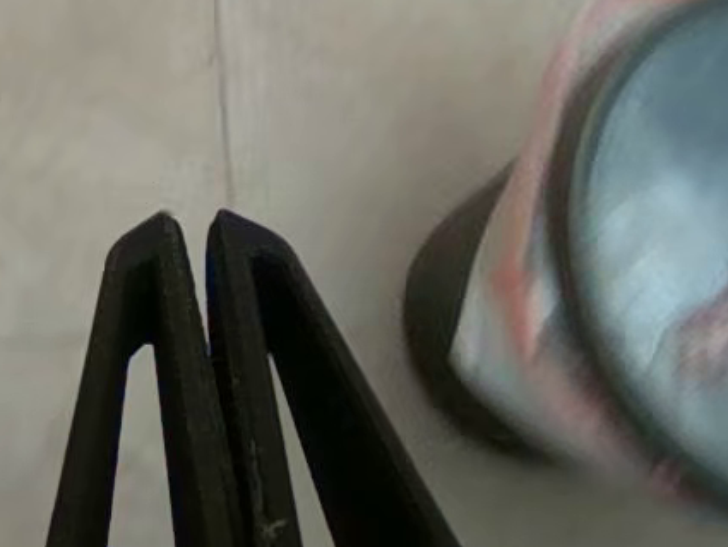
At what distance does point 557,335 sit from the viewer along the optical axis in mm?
499

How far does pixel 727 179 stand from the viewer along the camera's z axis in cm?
64.8

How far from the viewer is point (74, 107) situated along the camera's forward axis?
761 mm

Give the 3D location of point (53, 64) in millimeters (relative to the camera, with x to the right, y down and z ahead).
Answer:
(-218, -148, 762)

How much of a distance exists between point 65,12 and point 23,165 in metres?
0.118

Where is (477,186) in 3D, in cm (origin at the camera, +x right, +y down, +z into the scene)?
(7.5, -6.2, 83.6)

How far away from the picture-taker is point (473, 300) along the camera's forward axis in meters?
0.526

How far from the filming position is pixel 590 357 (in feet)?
1.624

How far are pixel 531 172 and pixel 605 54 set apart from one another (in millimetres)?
68

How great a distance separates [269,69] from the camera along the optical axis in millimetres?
808

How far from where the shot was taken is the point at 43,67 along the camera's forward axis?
76.0 cm

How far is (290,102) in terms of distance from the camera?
80.8 centimetres

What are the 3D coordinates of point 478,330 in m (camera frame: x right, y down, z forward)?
(0.047, 0.026, 0.519)

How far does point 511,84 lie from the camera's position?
85.9 centimetres

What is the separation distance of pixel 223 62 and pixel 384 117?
12.2 cm
